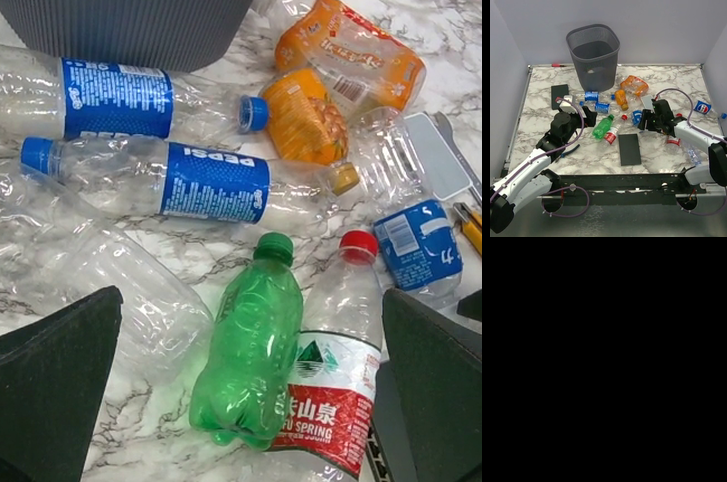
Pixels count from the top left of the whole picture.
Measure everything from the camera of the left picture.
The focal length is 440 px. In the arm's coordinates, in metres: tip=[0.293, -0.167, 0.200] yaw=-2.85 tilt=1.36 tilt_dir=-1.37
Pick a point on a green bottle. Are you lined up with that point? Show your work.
Green bottle: at (247, 356)
Where the gripper would land, going straight down: (155, 383)
Offset right in the image ≈ 0.046 m
Offset up in the image ≈ 0.011 m
Image right, in the arm's axes = (cos(yaw), sin(yaw)) = (cos(-2.85), sin(-2.85)) = (-0.958, -0.287)
Image up, in the arm's axes = (-sin(yaw), cos(yaw)) = (0.287, -0.958)
Move = offset right · image right + offset up · image up = 0.046 · (-0.958, -0.287) + 0.011 · (0.287, -0.958) = (-0.041, -0.024) m
New position = tip + move = (0.293, -0.167) + (-0.041, -0.024) = (0.252, -0.191) m
Distance to move = √((-0.041)² + (-0.024)²) = 0.048 m
Lined up (within 0.02 m)? 0.048 ≥ 0.02, so no
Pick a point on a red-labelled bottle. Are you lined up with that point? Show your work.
Red-labelled bottle: at (345, 366)
Where the gripper would land, going straight down: (155, 383)
Offset right in the image ≈ 0.113 m
Offset up in the image ≈ 0.009 m
Image right, in the arm's axes = (cos(yaw), sin(yaw)) = (cos(-2.85), sin(-2.85)) = (-0.958, -0.287)
Image up, in the arm's axes = (-sin(yaw), cos(yaw)) = (0.287, -0.958)
Move = offset right · image right + offset up · image up = 0.113 · (-0.958, -0.287) + 0.009 · (0.287, -0.958) = (-0.106, -0.041) m
New position = tip + move = (0.293, -0.167) + (-0.106, -0.041) = (0.187, -0.208) m
Distance to move = √((-0.106)² + (-0.041)²) = 0.114 m
Lined up (within 0.02 m)? 0.114 ≥ 0.02, so no
